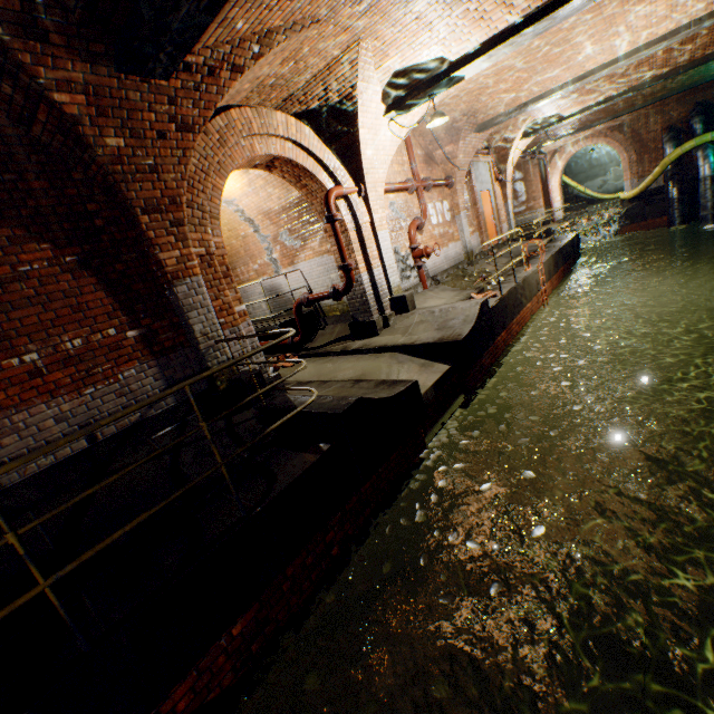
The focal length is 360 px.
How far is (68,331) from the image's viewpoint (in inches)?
161

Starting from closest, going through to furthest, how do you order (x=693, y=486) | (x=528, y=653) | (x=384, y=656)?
(x=384, y=656) → (x=528, y=653) → (x=693, y=486)

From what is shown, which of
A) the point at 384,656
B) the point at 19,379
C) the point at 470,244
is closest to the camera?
the point at 19,379

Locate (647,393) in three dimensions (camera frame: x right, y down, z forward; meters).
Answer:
(9.67, 1.21, 11.88)

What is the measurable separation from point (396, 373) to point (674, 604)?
242 inches

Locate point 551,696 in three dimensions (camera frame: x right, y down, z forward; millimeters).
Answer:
(2869, 5007, 5262)

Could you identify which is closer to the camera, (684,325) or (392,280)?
(392,280)

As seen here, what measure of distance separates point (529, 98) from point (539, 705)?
1291 centimetres

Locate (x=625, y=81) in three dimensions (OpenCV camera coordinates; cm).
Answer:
(862, -883, 1147)

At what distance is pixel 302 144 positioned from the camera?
22.4 feet

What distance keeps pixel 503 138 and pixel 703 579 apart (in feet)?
47.8

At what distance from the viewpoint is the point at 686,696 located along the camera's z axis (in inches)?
199

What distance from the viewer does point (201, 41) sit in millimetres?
3881

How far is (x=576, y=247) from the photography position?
15953 mm

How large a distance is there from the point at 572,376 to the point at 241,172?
41.7 ft

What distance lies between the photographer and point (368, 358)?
7562 millimetres

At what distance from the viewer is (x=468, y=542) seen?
3.70 m

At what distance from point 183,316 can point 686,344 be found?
18736 mm

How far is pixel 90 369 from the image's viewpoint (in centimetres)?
424

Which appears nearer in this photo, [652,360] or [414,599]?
[414,599]

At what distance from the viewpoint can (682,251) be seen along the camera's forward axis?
1745 centimetres

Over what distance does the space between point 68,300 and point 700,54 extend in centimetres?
1713

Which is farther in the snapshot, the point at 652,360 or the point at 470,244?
the point at 652,360
